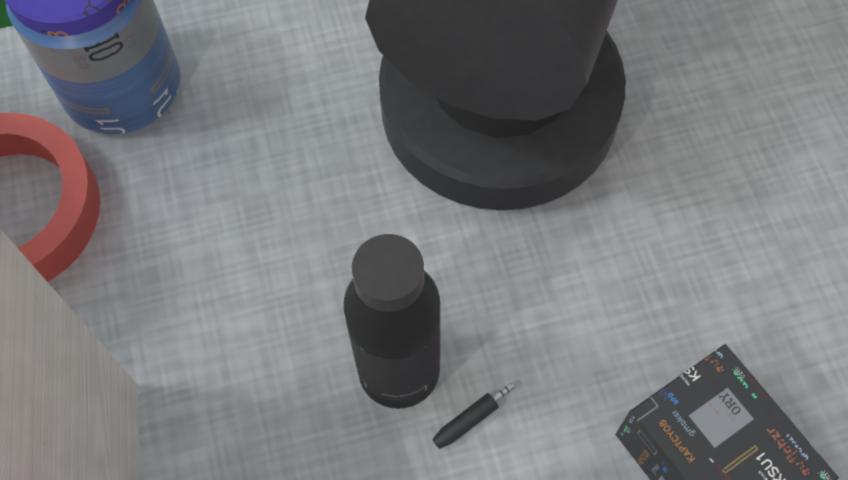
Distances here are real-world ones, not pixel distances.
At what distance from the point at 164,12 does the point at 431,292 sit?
30.6cm

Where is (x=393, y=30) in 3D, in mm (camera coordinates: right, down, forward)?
(-14, -98, 491)

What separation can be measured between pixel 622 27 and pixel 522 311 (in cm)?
19.9

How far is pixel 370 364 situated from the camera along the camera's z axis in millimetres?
493

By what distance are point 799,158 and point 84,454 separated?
421mm

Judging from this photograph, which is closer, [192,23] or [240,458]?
[240,458]

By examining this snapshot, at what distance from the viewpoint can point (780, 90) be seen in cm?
63.1

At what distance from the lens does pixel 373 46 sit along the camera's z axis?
0.647m

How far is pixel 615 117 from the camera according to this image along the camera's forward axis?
0.586 meters

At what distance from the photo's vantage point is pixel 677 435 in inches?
19.56

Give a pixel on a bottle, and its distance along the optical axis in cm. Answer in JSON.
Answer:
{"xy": [393, 322], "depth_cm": 45.1}

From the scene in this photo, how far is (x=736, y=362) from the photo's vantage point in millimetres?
511

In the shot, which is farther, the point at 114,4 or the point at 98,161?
the point at 98,161

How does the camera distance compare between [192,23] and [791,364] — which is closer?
[791,364]

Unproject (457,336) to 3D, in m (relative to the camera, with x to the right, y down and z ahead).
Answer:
(0.018, 0.052, 0.568)

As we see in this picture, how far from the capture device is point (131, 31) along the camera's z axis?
55.2 cm

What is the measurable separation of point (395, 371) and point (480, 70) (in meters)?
0.146

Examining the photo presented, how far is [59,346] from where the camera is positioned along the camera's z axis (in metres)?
0.434
